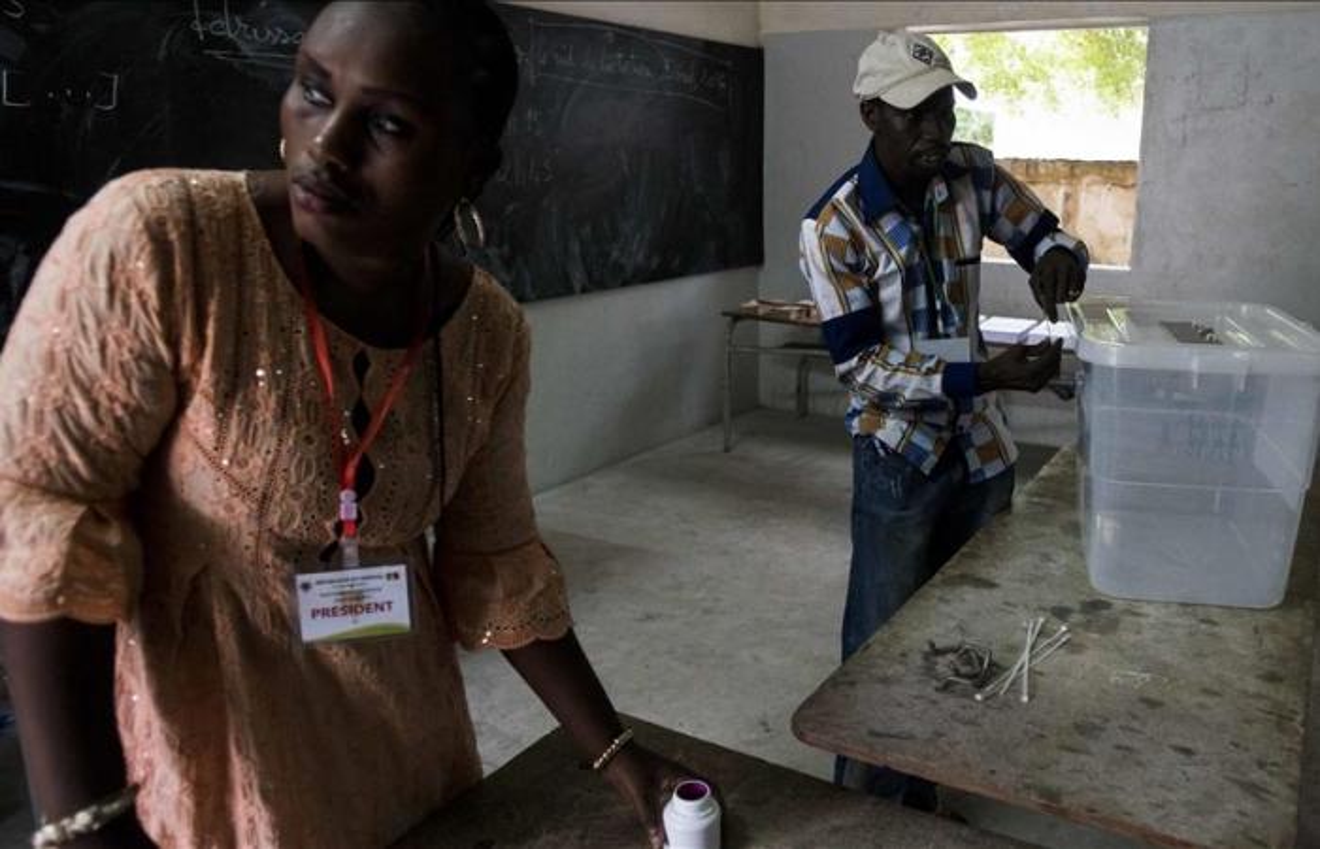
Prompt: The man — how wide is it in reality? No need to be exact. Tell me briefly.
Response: The man: about 0.5 meters.

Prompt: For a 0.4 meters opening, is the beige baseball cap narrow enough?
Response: yes

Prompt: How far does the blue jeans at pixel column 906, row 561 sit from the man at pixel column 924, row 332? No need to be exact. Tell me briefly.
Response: About 0.5 meters apart.

